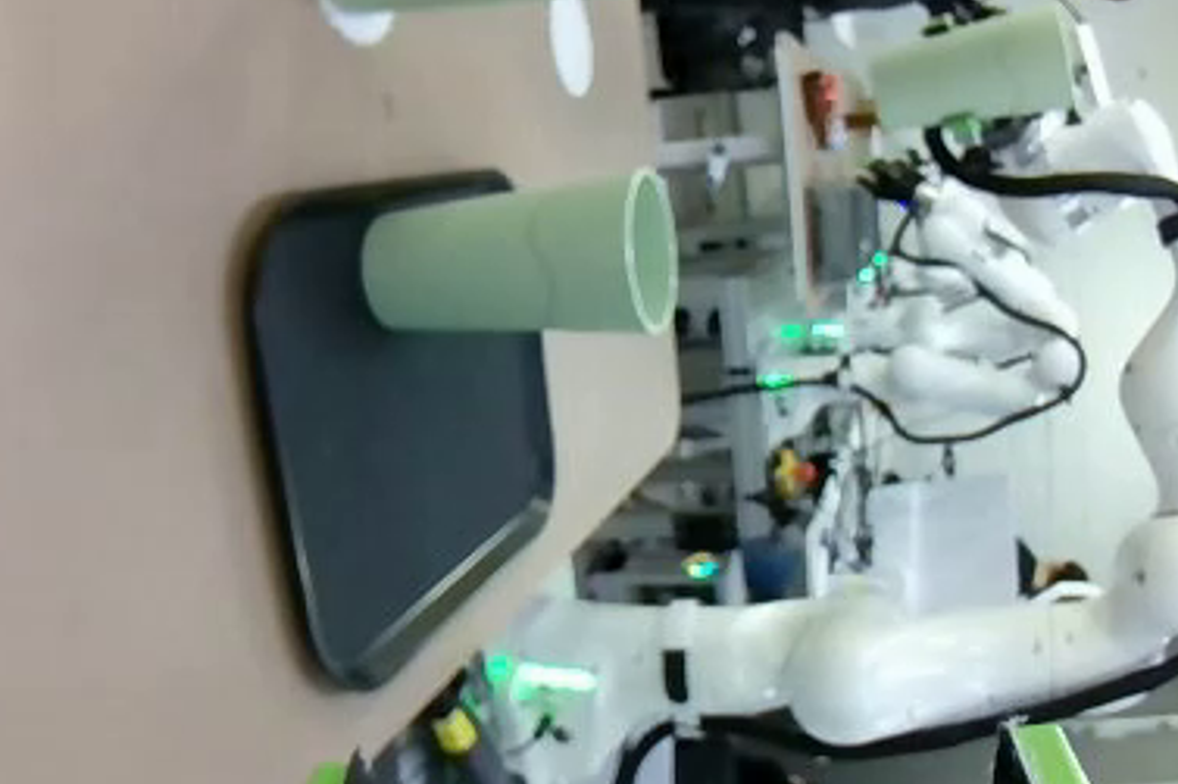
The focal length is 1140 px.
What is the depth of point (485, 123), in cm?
79.8
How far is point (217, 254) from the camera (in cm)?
50.3
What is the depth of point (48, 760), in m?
0.381
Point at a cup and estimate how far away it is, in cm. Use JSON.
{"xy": [582, 254], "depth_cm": 56.8}
